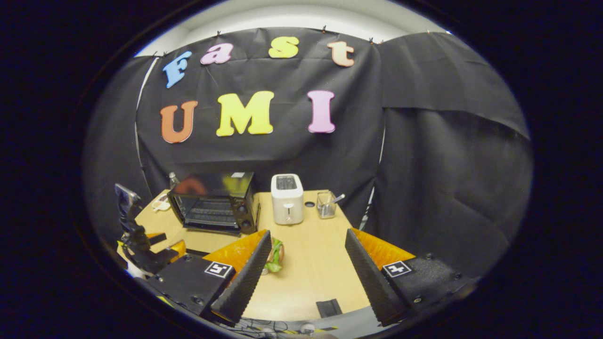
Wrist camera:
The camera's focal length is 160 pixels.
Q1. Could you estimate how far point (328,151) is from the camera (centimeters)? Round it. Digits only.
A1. 93

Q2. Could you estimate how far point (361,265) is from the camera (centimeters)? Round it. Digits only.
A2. 8

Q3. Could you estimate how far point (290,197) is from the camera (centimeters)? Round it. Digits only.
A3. 59

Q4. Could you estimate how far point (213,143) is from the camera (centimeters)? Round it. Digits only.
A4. 79

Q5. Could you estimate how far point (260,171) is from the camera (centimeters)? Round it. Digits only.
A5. 90

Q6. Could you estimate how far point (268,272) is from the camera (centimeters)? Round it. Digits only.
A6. 37

